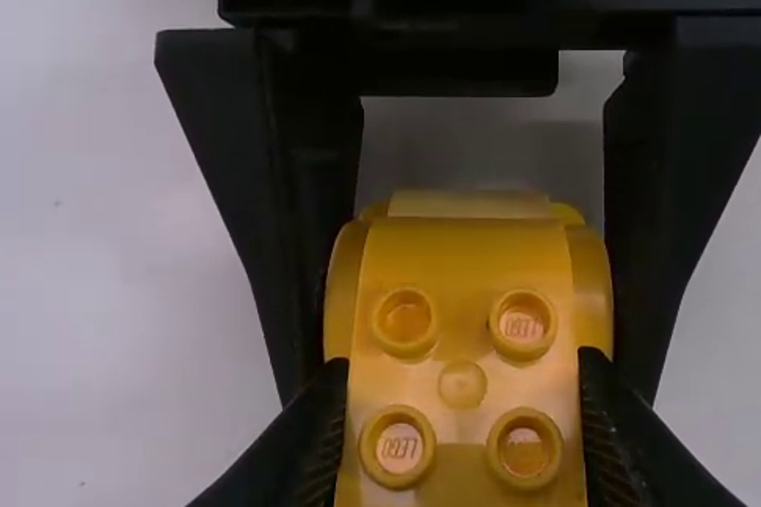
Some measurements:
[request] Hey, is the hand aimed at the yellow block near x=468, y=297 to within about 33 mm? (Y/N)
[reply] Y
